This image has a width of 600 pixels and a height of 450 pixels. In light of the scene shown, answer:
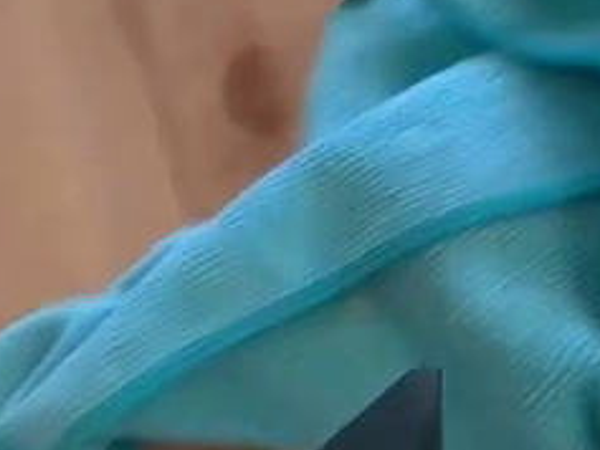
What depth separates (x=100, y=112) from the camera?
281 millimetres

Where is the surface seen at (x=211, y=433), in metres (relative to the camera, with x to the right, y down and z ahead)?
(-0.021, 0.051, 0.205)

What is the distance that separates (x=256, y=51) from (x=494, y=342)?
0.440ft

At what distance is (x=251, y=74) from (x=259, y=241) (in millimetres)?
83

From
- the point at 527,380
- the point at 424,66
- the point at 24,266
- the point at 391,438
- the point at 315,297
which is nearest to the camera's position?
the point at 391,438

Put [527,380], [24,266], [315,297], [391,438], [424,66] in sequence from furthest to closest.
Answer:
[24,266] > [424,66] > [315,297] > [527,380] > [391,438]

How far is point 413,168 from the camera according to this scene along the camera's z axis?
0.186 metres

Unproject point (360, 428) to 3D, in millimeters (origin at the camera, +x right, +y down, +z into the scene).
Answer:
(6, 21, 84)

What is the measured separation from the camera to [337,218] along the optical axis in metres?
0.192

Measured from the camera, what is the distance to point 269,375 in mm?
196

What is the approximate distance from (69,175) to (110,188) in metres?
0.017

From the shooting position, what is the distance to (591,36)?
184mm

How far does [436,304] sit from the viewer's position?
181 mm

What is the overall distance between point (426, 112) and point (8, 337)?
0.119 meters

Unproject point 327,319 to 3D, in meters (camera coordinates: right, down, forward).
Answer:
(0.007, 0.022, 0.193)

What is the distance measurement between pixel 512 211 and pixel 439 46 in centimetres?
5.8

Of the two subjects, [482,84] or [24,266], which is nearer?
[482,84]

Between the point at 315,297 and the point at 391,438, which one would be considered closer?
the point at 391,438

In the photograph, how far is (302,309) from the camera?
192 millimetres

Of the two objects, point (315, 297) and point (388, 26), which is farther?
point (388, 26)

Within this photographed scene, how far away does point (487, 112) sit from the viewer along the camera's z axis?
19.0cm

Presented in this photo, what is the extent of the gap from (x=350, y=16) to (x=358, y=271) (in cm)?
8.5

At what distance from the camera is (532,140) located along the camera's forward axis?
0.183m
